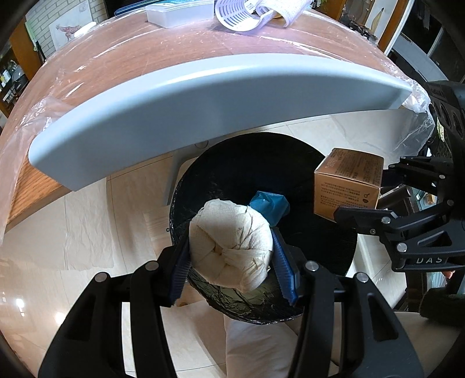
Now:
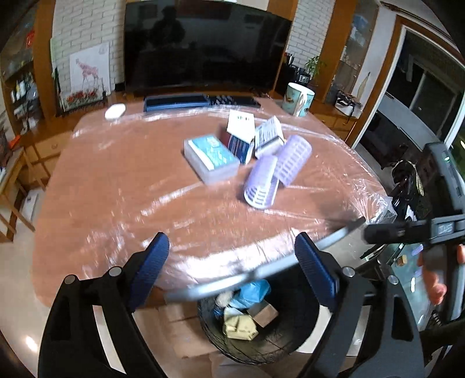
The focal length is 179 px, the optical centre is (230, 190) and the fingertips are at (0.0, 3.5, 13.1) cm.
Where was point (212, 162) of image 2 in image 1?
[174, 3]
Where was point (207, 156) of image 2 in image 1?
[170, 3]
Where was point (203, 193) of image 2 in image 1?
[160, 33]
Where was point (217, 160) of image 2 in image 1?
[182, 1]
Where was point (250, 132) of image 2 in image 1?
out of view
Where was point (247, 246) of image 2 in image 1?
[221, 56]
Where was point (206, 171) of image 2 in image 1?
[164, 10]
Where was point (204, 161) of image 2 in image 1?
[164, 6]
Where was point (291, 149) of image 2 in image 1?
out of view
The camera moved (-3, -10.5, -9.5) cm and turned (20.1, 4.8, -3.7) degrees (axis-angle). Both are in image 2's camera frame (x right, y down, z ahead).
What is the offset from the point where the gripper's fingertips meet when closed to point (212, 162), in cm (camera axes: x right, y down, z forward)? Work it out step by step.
Same point in image 1: (174, 3)
Lens distortion: too large to triangulate
Depth ≈ 23.8 cm
Right of the camera = (x - centre x) * depth / focal length = (212 - 230) * 23.8 / 179 = -2.4 cm
Down from the camera = (y - centre y) * depth / focal length = (162 - 190) * 23.8 / 179 = -3.7 cm
Offset = (right, down, depth) - fingertips = (-2.4, -3.7, 23.8) - (0.0, 3.5, 13.1) = (-2.4, -7.2, 10.7) cm
If I closed now, would that point be between the fingertips? no
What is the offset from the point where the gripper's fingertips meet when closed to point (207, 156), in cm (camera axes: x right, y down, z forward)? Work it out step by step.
Same point in image 1: (170, 3)
Lens distortion: too large to triangulate
Depth ≈ 24.4 cm
Right of the camera = (x - centre x) * depth / focal length = (207 - 230) * 24.4 / 179 = -3.1 cm
Down from the camera = (y - centre y) * depth / focal length = (156 - 190) * 24.4 / 179 = -4.6 cm
Offset = (right, down, depth) - fingertips = (-3.1, -4.6, 24.4) - (0.0, 3.5, 13.1) = (-3.1, -8.1, 11.3) cm
If I closed now, would that point be between the fingertips? no
